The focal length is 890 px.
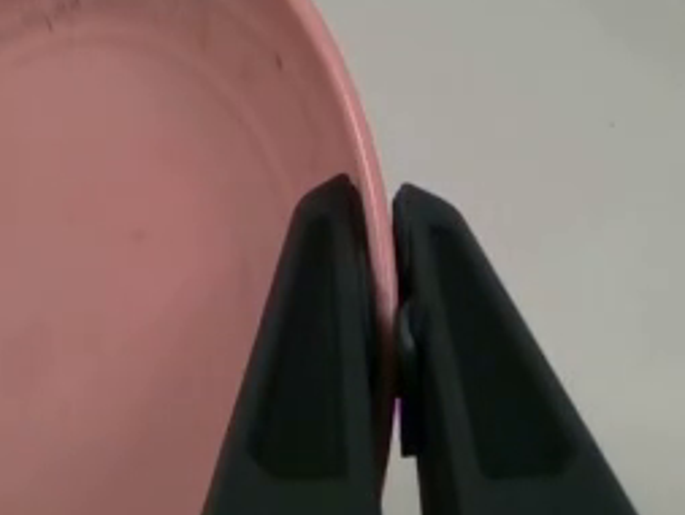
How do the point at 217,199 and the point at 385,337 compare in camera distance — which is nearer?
the point at 385,337

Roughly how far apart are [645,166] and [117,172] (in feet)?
1.322

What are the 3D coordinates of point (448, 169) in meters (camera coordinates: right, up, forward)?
(0.058, 0.048, 0.494)

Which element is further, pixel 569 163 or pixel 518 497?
pixel 569 163

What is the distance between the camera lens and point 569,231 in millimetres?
461

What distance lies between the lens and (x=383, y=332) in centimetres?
10.1

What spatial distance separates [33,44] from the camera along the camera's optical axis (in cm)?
16.0

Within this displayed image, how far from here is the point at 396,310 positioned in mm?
102

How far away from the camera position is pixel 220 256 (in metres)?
0.141

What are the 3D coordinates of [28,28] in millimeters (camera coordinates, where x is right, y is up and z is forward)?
(-58, 42, 160)

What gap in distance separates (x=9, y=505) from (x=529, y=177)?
381mm

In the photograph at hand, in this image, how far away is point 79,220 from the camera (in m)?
0.156

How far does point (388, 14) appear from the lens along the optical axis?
60.1 cm

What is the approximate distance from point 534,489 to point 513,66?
514 mm

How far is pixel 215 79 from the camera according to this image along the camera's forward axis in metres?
0.142

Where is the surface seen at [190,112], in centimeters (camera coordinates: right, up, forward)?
(-2.5, 2.4, 14.6)

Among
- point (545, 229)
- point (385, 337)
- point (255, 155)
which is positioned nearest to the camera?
point (385, 337)

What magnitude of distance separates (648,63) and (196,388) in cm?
49.8

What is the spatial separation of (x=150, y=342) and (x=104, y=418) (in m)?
0.016

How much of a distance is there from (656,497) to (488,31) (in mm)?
338

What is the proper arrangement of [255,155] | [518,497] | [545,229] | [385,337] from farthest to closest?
[545,229]
[255,155]
[385,337]
[518,497]

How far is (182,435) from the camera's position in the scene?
14.0 cm

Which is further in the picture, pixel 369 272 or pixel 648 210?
pixel 648 210
